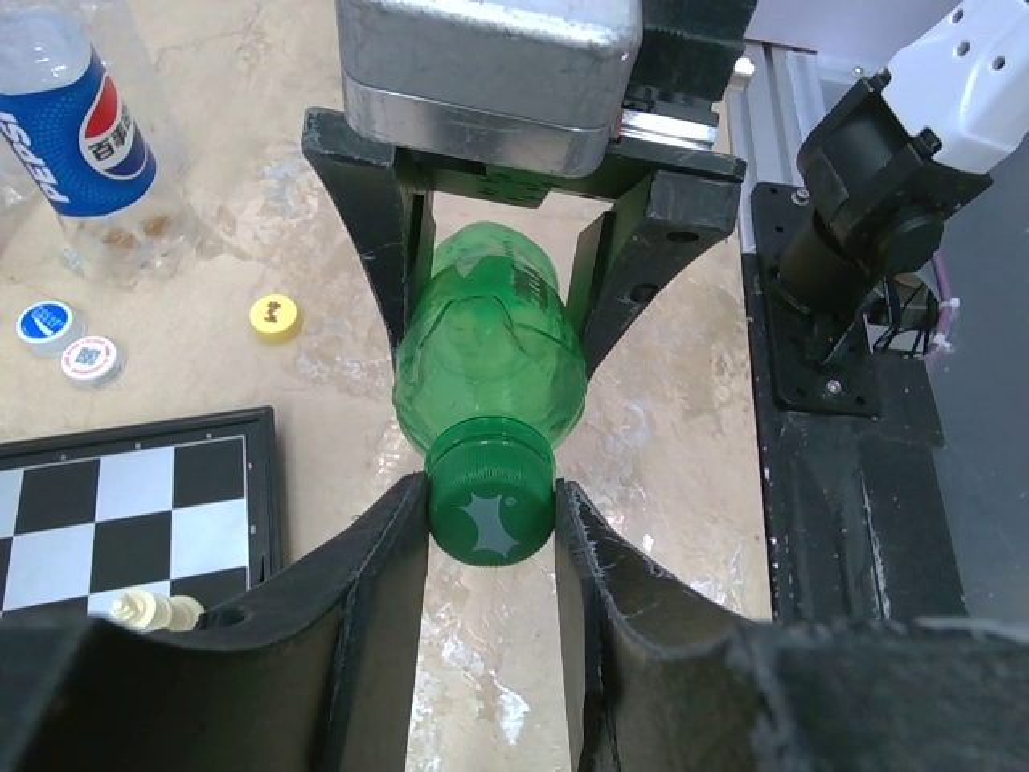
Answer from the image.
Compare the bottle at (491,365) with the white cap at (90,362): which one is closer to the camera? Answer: bottle
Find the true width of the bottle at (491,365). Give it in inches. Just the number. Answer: 2.1
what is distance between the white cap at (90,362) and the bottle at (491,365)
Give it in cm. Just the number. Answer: 30.5
